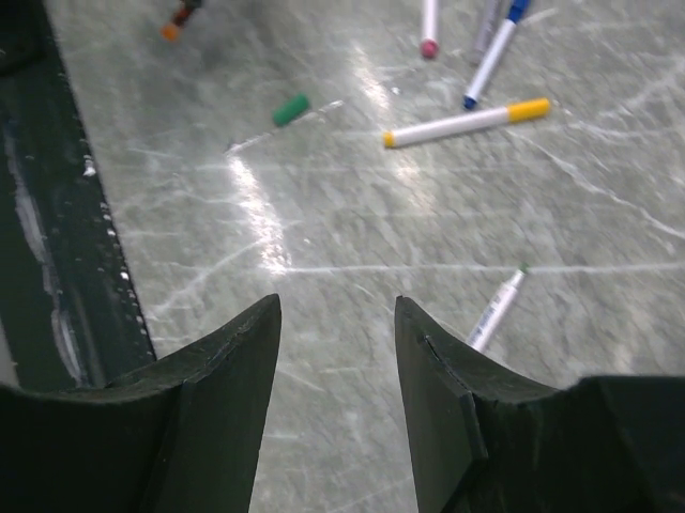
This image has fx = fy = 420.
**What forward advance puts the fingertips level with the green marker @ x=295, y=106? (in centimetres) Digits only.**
22.0

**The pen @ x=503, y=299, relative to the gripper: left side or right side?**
right

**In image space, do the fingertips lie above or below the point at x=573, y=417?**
above

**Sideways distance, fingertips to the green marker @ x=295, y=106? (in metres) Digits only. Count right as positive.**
-0.039

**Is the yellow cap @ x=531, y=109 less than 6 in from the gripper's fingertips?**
no

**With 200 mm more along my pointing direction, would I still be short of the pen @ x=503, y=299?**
no

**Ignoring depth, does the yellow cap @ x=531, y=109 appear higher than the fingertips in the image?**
yes

